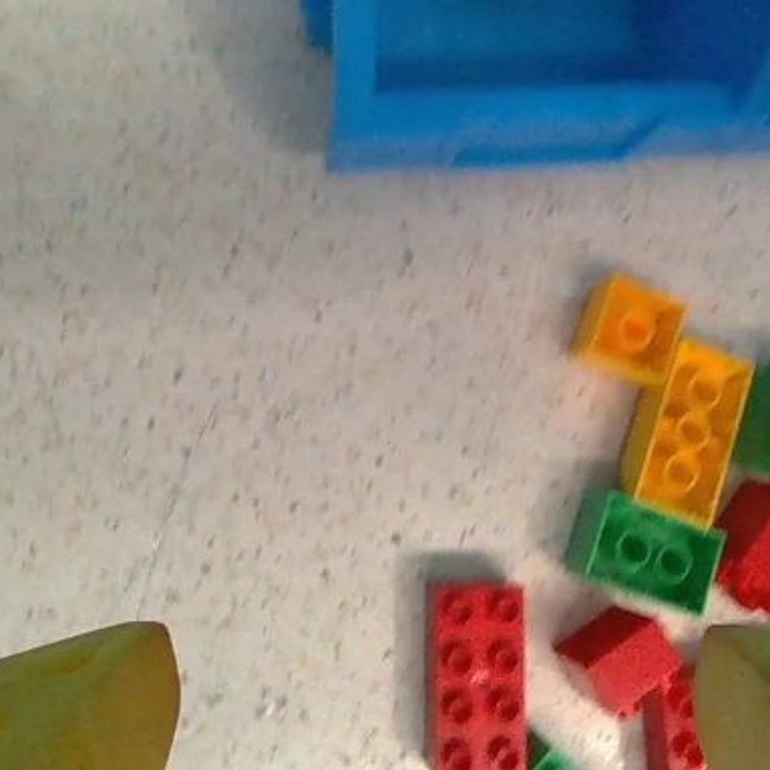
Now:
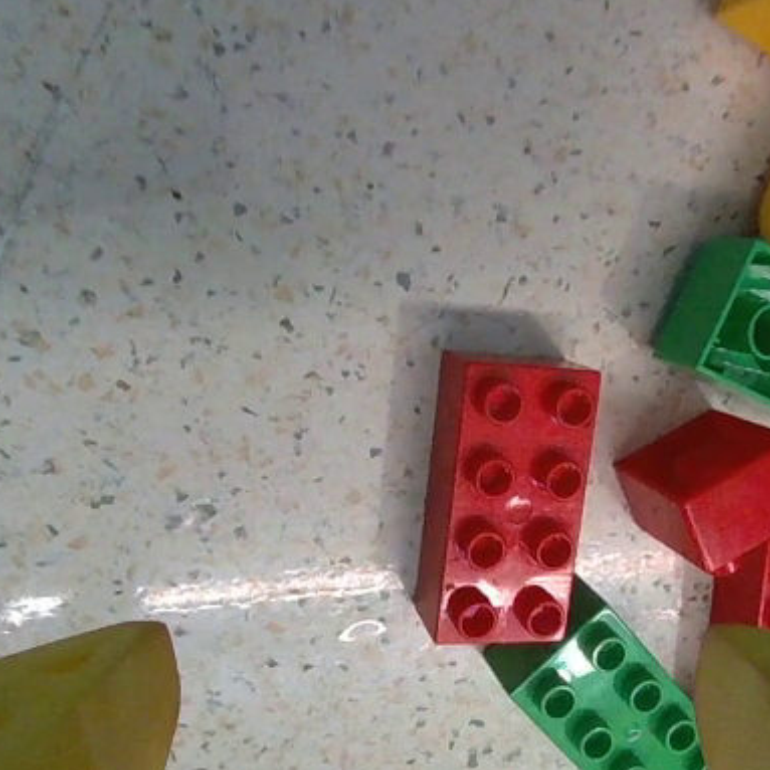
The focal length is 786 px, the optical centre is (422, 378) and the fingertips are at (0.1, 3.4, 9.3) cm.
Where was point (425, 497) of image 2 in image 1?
[423, 681]
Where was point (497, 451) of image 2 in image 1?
[461, 642]
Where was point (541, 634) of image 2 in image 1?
[506, 769]
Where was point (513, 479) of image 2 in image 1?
[474, 661]
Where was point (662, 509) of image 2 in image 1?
[582, 676]
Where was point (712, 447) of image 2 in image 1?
[605, 626]
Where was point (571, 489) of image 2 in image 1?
[514, 665]
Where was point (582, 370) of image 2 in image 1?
[510, 586]
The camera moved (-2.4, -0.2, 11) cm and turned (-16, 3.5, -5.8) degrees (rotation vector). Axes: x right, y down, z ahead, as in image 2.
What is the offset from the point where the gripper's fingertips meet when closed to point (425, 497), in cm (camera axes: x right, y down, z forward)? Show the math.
In image 1: (423, 681)
Lens distortion: small
With the camera's turn undone = (423, 681) rotated by (16, -3.5, 5.8) degrees = (358, 445)
Parallax in x = 358 - 425 = -67 px
Pixels from centre = 358 - 422 = -64 px
Depth = (focal length * move right - pixels from centre * move ahead) / parallax = (786 * (-2.4) - (-64) * 11) / (-67) = (-1886.4 - (-704)) / (-67) = -1182.4 / (-67) = 17.6 cm
Right of the camera = (x - centre x) * depth / focal length = (425 - 422) * 17.6 / 786 = 0.1 cm
Down from the camera = (y - centre y) * depth / focal length = (497 - 378) * 17.6 / 786 = 2.7 cm
Offset = (right, down, depth) - fingertips = (0.1, 2.7, 17.6) - (0.1, 3.4, 9.3) = (0.0, -0.7, 8.3) cm
If I closed now, would that point be between the fingertips? no
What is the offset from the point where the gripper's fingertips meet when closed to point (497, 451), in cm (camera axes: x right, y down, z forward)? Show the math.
In image 1: (461, 642)
Lens distortion: small
With the camera's turn undone = (461, 642) rotated by (16, -3.5, 5.8) degrees = (397, 414)
Parallax in x = 397 - 497 = -100 px
Pixels from centre = 397 - 422 = -25 px
Depth = (focal length * move right - pixels from centre * move ahead) / parallax = (786 * (-2.4) - (-25) * 11) / (-100) = (-1886.4 - (-275)) / (-100) = -1611.4 / (-100) = 16.1 cm
Right of the camera = (x - centre x) * depth / focal length = (497 - 422) * 16.1 / 786 = 1.5 cm
Down from the camera = (y - centre y) * depth / focal length = (451 - 378) * 16.1 / 786 = 1.5 cm
Offset = (right, down, depth) - fingertips = (1.5, 1.5, 16.1) - (0.1, 3.4, 9.3) = (1.4, -1.9, 6.8) cm
If I closed now, would that point be between the fingertips? no
